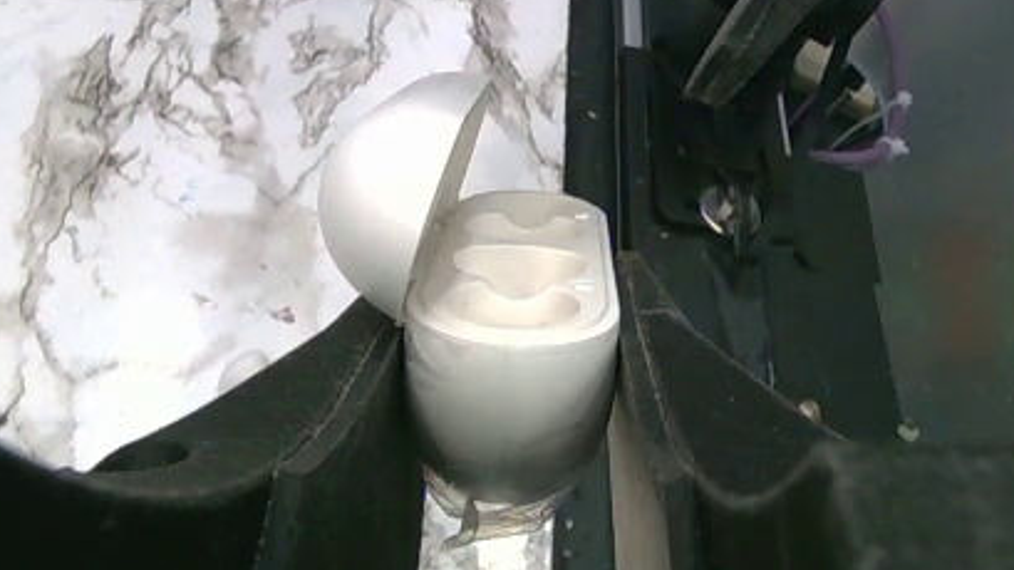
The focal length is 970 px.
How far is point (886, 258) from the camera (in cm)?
47.0
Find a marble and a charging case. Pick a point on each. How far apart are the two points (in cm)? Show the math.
Marble: at (78, 38), depth ≈ 41.4 cm
Charging case: at (497, 281), depth ≈ 11.3 cm
Difference across the image ≈ 21.0 cm
Depth difference = 41.4 − 11.3 = 30.1 cm
Total distance = √(difference across the image² + depth difference²) = √(21.0² + 30.1²) = 36.7 cm
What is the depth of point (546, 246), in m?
0.122
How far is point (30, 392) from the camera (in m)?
0.326
